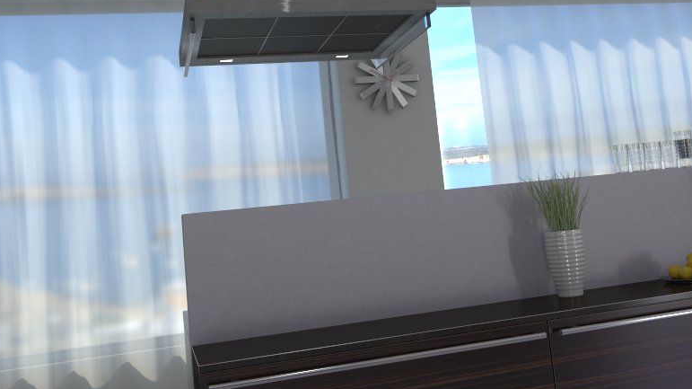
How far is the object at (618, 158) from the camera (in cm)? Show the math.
Endpoints: (618, 144), (621, 172)
Real size ~ 11.9 cm
Size in pixels = sqrt((621 - 618)**2 + (172 - 144)**2) = 28 px
Focal length ~ 800 px
Distance = focal length * real size / size in pixels = 800 * 11.9 / 28 = 340.0 cm
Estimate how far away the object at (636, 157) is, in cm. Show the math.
Endpoints: (634, 143), (637, 171)
Real size ~ 12.0 cm
Size in pixels = sqrt((637 - 634)**2 + (171 - 143)**2) = 28 px
Distance = focal length * real size / size in pixels = 800 * 12.0 / 28 = 342.9 cm
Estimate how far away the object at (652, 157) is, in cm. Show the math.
Endpoints: (651, 141), (654, 169)
Real size ~ 11.9 cm
Size in pixels = sqrt((654 - 651)**2 + (169 - 141)**2) = 28 px
Distance = focal length * real size / size in pixels = 800 * 11.9 / 28 = 340.0 cm
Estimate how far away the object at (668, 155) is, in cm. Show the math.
Endpoints: (667, 140), (670, 167)
Real size ~ 11.9 cm
Size in pixels = sqrt((670 - 667)**2 + (167 - 140)**2) = 27 px
Distance = focal length * real size / size in pixels = 800 * 11.9 / 27 = 352.6 cm
